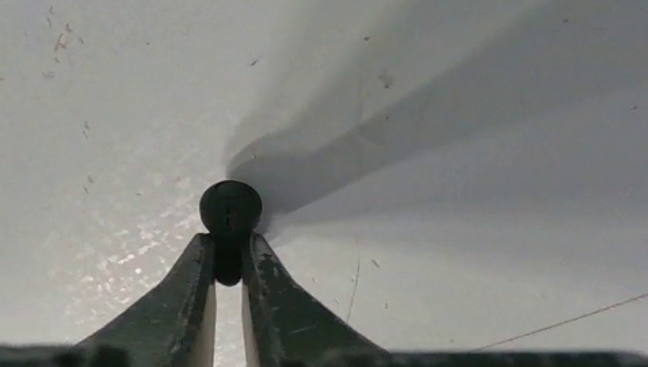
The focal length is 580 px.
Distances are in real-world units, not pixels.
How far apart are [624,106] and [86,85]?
0.410 feet

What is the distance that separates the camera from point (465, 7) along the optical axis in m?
0.117

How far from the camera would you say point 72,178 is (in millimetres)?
169

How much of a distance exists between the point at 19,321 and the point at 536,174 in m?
0.193

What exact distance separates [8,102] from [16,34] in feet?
0.076

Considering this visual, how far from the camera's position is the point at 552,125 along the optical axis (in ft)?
0.406

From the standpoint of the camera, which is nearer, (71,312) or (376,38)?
(376,38)

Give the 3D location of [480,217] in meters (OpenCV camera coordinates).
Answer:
(0.034, 0.008, 0.138)

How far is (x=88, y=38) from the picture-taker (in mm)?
143

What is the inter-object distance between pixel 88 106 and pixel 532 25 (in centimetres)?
11.0

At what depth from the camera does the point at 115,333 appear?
0.079 m

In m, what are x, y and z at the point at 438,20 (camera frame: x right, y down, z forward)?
(0.022, -0.032, 0.119)

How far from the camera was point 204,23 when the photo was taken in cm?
13.3

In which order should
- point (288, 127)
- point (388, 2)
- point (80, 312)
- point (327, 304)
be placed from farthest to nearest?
1. point (80, 312)
2. point (327, 304)
3. point (288, 127)
4. point (388, 2)

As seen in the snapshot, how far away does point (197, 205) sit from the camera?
0.525ft

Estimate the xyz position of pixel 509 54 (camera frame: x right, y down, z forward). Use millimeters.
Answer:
(35, -25, 119)

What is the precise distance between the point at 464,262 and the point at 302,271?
42 mm

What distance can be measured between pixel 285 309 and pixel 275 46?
64 mm

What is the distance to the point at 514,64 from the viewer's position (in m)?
0.120

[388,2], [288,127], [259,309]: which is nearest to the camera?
[259,309]

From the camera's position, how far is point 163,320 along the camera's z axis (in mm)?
85

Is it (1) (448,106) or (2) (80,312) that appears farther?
(2) (80,312)

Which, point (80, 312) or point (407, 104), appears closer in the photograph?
point (407, 104)
